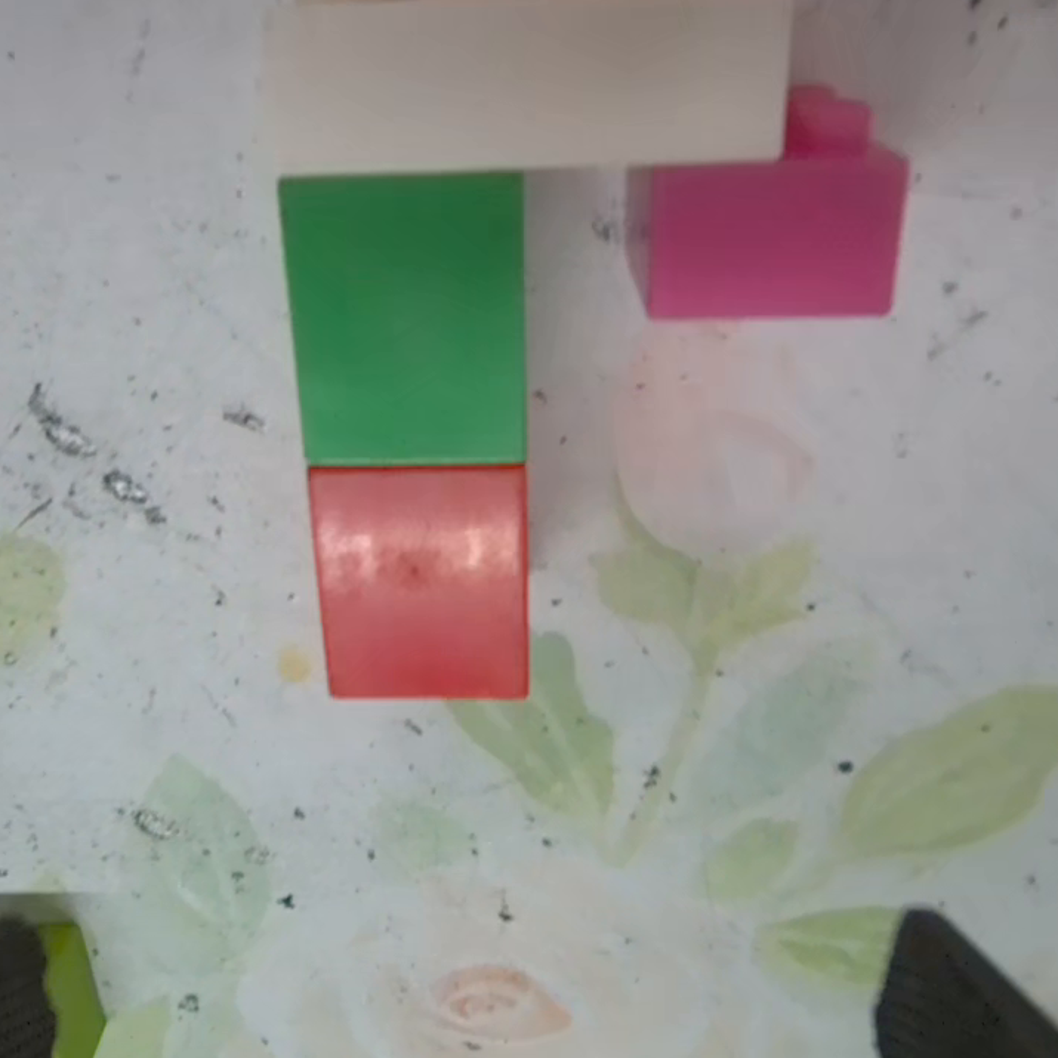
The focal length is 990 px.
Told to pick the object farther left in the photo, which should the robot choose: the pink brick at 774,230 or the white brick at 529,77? The white brick
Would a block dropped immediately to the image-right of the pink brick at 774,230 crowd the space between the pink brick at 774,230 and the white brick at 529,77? No
